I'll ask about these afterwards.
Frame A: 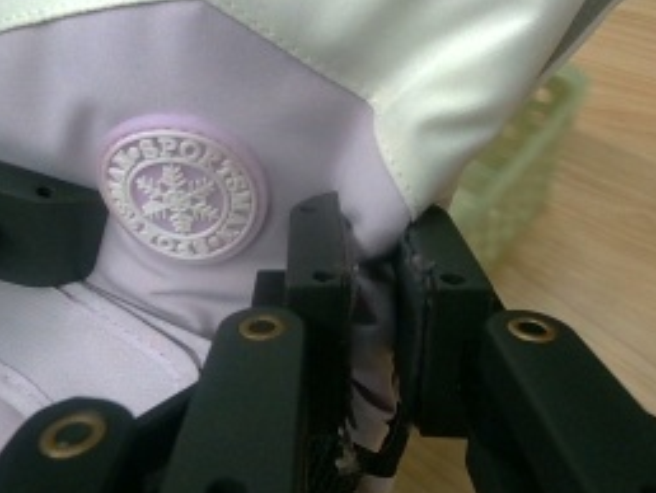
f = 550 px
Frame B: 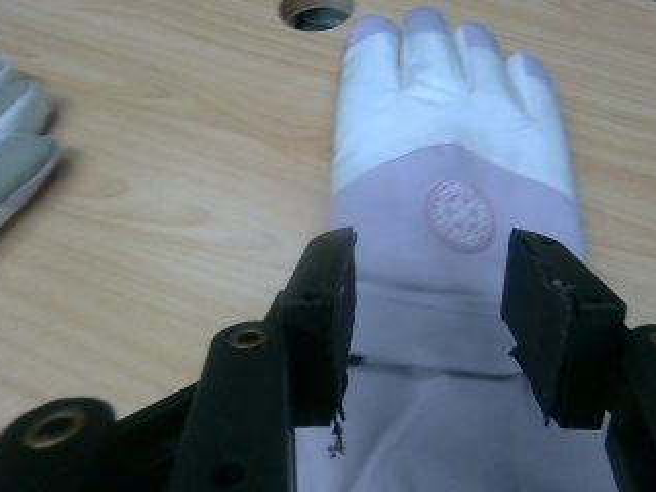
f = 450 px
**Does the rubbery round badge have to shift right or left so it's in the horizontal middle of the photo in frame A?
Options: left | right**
right

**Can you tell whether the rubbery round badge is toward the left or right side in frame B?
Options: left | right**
right

